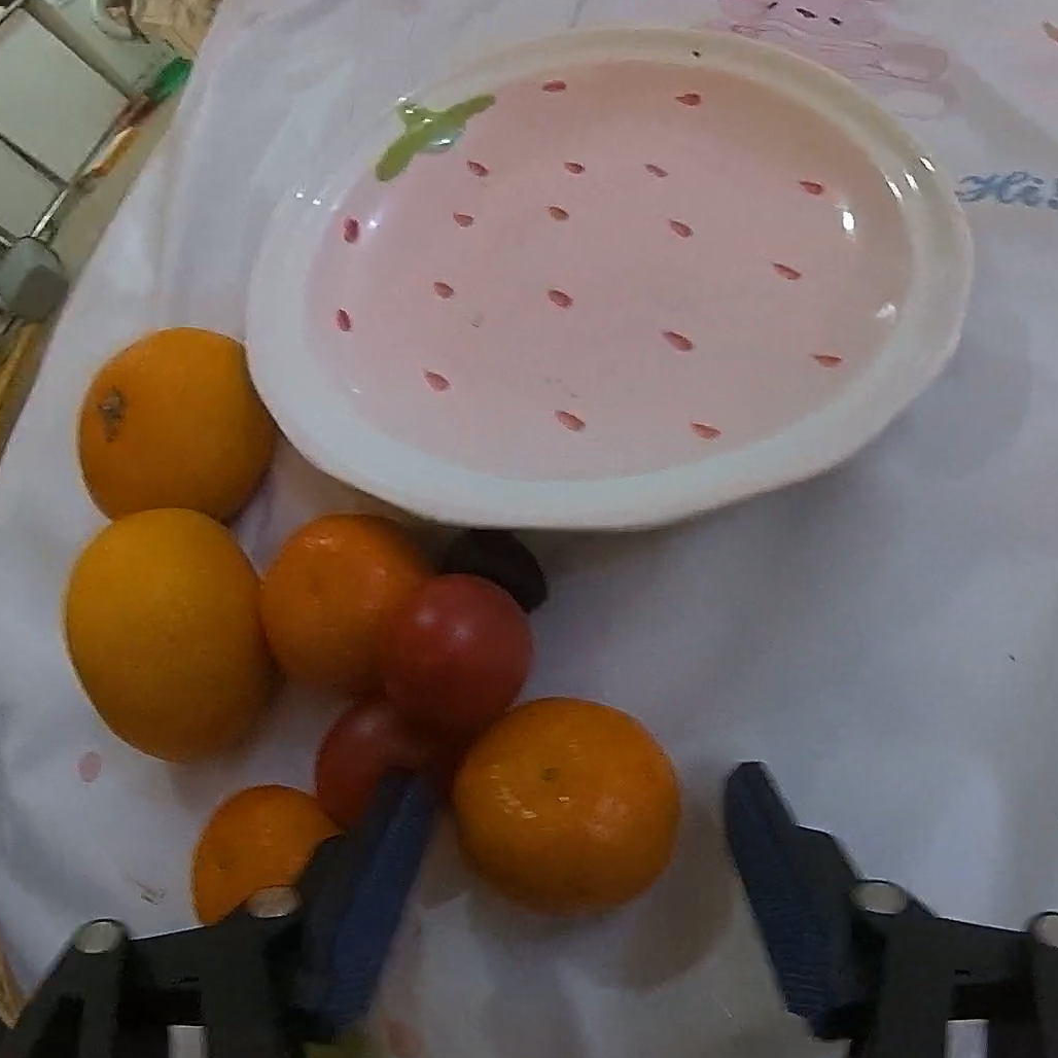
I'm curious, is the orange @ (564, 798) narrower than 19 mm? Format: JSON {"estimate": false}
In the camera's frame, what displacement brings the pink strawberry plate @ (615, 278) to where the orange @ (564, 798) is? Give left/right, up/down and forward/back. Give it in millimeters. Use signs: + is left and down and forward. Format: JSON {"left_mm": 13, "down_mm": 126, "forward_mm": -54}
